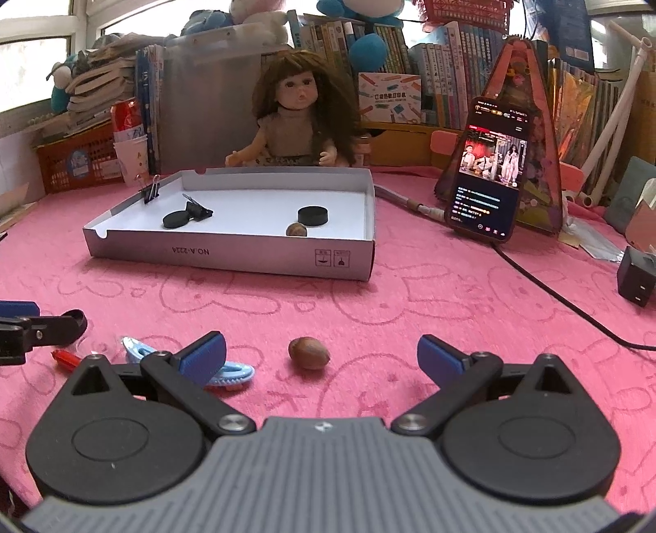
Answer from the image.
**Question:** When passing the nut located at 308,352 over to the phone, does the object travel rightward in the photo?
**Answer:** yes

**Question:** For a viewer looking at a mirror reflection of this photo, which item sits on the left-hand side, the nut located at 308,352 or the phone?
**Answer:** the phone

**Question:** Would the nut located at 308,352 need a longer hook than the doll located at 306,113 to pull it in to the camera?
**Answer:** no

**Question:** Ranking the objects by how close they appear to the image's bottom edge, closest first, does the nut located at 308,352 rank above the doll?
**Answer:** yes

